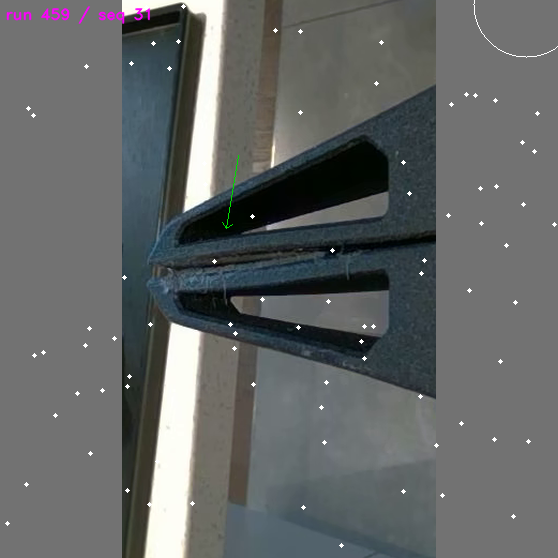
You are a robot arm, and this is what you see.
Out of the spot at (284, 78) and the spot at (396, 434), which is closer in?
The spot at (396, 434) sits closer.
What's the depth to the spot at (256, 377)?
Maybe 1.39 metres.
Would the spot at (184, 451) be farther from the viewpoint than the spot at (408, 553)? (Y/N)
N
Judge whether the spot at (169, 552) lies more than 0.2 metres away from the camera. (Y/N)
Y
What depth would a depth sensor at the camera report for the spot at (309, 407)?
1.32 metres.
